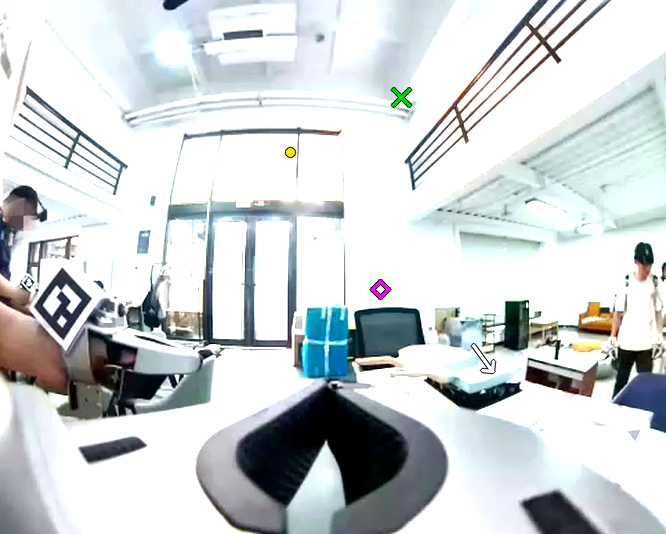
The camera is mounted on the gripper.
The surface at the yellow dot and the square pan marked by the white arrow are 15.7 ft apart.
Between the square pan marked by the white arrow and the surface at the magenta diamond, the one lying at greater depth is the surface at the magenta diamond.
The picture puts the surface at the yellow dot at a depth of 13.6 ft.
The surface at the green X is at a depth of 12.2 ft.
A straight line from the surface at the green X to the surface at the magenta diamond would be 13.6 ft long.
